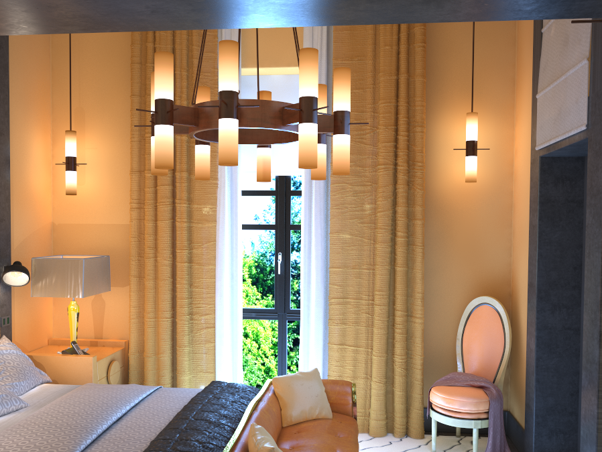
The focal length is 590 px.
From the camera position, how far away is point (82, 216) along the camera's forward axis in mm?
5169

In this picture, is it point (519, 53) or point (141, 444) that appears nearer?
point (141, 444)

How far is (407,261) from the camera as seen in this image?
15.6ft

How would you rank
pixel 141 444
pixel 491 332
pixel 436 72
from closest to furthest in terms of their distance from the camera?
pixel 141 444 < pixel 491 332 < pixel 436 72

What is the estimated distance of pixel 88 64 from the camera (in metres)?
5.16

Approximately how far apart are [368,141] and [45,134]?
274cm

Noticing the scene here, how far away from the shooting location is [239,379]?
493 centimetres

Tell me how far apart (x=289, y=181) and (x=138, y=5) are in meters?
4.08

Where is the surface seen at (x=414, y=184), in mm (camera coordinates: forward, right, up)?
(4702, 894, 323)

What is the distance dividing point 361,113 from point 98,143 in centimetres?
227

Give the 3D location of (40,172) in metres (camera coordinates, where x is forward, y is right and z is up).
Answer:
(5.01, -2.20, 0.45)

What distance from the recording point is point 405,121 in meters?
4.68

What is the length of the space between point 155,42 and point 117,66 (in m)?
0.47

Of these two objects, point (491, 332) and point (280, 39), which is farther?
point (280, 39)

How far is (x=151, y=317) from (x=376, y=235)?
6.45 ft

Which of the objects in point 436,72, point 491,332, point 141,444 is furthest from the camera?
point 436,72

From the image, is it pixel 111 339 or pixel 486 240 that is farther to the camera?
pixel 111 339

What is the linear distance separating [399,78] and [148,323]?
2.83 meters

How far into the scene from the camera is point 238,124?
2793 millimetres

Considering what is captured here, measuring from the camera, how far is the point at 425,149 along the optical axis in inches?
192

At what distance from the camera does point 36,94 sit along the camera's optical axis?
496 cm

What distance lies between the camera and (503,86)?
4.81 meters

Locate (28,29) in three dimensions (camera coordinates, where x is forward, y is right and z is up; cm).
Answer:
(131, -60, 43)
